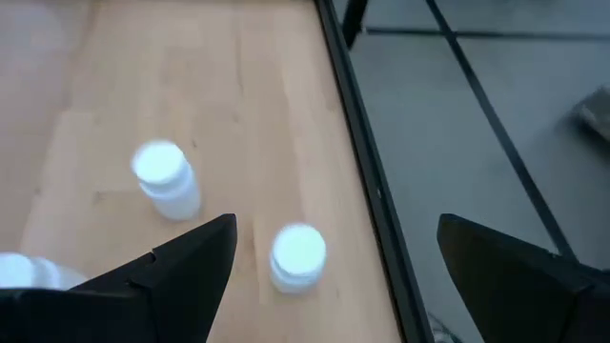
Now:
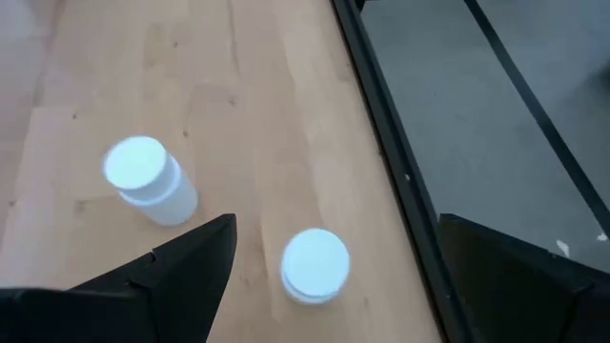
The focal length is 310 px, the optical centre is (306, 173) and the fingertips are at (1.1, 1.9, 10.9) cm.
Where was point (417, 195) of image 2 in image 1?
[386, 208]
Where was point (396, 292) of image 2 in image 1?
[363, 286]
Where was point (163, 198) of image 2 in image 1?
[176, 193]
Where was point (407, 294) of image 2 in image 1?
[372, 288]
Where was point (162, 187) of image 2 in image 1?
[176, 184]
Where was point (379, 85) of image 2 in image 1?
[361, 115]
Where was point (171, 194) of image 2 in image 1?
[183, 191]
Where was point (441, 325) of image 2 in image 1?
[398, 313]
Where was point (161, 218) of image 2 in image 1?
[170, 212]
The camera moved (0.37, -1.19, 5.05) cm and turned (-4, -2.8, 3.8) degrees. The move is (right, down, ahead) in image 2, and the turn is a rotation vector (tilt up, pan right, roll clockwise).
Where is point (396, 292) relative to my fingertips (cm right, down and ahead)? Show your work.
Match in image 1: (363, 286)
Lens distortion: small
Without the rotation = (363, 286) rotated by (4, 2.8, -3.8) degrees = (384, 259)
Shift in y = 259 - 292 = -33 px
Pixels from centre = 259 - 173 = 86 px
Depth = (focal length · move down - pixels from centre · move ahead) / shift = (310 · (-1.19) - 86 · 5.05) / (-33) = (-368.9 - 434.3) / (-33) = -803.2 / (-33) = 24.3 cm
Right of the camera ≈ 7.2 cm
Down from the camera ≈ 9.4 cm
From the fingertips = (right, down, depth) - fingertips = (7.2, 9.4, 24.3) - (1.1, 1.9, 10.9) = (6.1, 7.5, 13.4) cm
Between the fingers? no
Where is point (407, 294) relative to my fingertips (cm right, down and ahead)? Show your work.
Match in image 1: (372, 288)
Lens distortion: small
Without the rotation = (372, 288) rotated by (4, 2.8, -3.8) degrees = (393, 260)
Shift in y = 260 - 294 = -34 px
Pixels from centre = 260 - 173 = 87 px
Depth = (focal length · move down - pixels from centre · move ahead) / shift = (310 · (-1.19) - 87 · 5.05) / (-34) = (-368.9 - 439.35) / (-34) = -808.25 / (-34) = 23.8 cm
Right of the camera = (x - centre x) · depth / focal length = (407 - 306) · 23.8 / 310 = 7.8 cm
Down from the camera = (y - centre y) · depth / focal length = (294 - 173) · 23.8 / 310 = 9.3 cm
From the fingertips = (right, down, depth) - fingertips = (7.8, 9.3, 23.8) - (1.1, 1.9, 10.9) = (6.7, 7.4, 12.9) cm
Between the fingers? no
